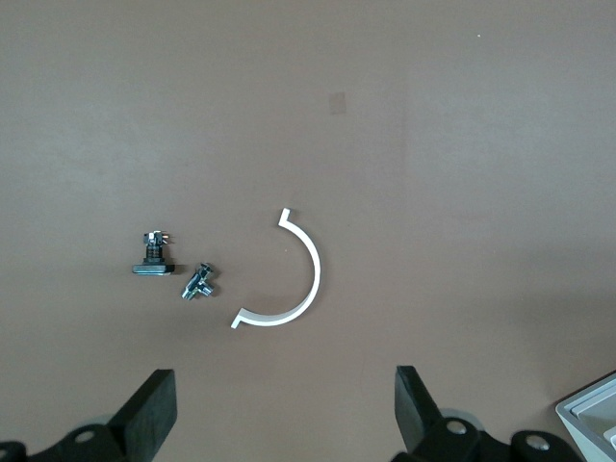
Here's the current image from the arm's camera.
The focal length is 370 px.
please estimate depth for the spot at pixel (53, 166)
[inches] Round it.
approximately 21 in
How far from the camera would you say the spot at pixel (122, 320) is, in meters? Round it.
approximately 0.57 m
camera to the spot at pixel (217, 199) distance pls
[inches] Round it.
approximately 21 in
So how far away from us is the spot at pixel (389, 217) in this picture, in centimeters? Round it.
approximately 54 cm
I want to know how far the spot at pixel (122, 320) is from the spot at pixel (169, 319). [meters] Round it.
approximately 0.07 m
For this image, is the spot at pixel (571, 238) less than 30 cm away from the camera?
no
